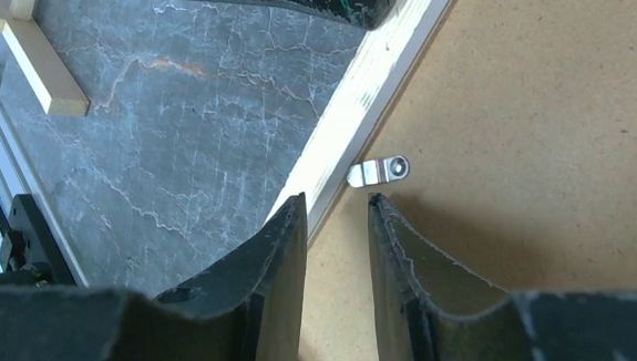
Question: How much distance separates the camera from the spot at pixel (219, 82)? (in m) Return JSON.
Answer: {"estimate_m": 0.229}

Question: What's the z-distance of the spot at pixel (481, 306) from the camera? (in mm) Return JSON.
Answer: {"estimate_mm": 69}

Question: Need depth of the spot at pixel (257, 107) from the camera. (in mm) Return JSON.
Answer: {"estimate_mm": 210}

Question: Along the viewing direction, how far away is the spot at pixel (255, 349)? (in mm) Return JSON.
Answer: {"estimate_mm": 62}

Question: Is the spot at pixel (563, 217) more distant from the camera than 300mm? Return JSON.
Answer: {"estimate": false}

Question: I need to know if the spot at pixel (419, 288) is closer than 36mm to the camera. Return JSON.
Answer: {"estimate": false}

